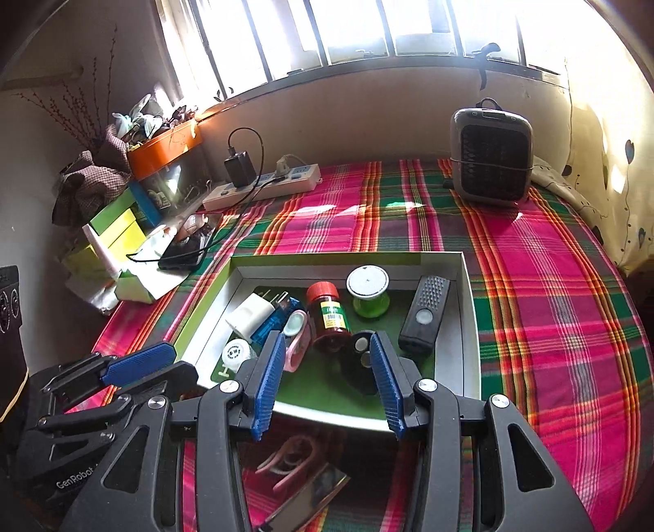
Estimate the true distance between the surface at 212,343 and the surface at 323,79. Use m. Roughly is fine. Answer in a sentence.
From the surface at 212,343 to the surface at 323,79 it is 0.52 meters.
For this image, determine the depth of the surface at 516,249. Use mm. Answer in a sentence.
Relative to the camera, the surface at 516,249 sits at a depth of 224 millimeters.
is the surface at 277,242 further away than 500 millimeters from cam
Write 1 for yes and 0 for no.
0
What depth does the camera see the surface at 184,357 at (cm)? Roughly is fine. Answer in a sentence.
The surface at 184,357 appears at a camera distance of 20 centimeters.
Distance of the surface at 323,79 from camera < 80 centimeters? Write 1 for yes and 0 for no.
1
